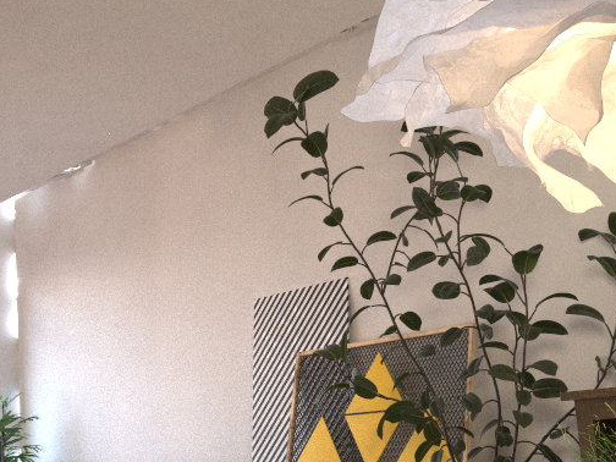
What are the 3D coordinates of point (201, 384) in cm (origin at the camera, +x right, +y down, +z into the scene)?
(-78, 112, 787)

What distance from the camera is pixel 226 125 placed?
7.84m

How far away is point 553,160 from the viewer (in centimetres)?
561

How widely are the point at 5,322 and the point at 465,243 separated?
18.5 ft

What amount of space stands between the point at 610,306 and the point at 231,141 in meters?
3.36

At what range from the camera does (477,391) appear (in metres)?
5.88

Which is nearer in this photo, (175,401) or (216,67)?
(216,67)

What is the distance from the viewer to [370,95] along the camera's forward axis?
7.75 ft

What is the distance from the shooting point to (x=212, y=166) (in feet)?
26.1

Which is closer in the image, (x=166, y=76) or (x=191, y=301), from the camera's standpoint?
(x=166, y=76)

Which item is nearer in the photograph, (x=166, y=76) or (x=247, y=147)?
(x=166, y=76)

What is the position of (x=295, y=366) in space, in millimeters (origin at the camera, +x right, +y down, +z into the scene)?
(-84, 872, 6976)

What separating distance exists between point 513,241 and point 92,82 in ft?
9.74

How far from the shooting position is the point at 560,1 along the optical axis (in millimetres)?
1996

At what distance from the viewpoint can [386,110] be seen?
2407mm

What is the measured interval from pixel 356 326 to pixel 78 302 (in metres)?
3.55

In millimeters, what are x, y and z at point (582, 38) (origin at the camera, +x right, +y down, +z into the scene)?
(526, -369, 2103)

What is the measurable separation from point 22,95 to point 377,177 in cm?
245

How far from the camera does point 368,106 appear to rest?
2.39m

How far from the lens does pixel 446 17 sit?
225cm

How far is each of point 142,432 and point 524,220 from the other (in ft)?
13.1

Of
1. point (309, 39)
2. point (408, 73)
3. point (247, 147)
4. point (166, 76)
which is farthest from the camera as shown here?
point (247, 147)

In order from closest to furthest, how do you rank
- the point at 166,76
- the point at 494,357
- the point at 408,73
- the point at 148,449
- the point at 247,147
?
1. the point at 408,73
2. the point at 494,357
3. the point at 166,76
4. the point at 247,147
5. the point at 148,449
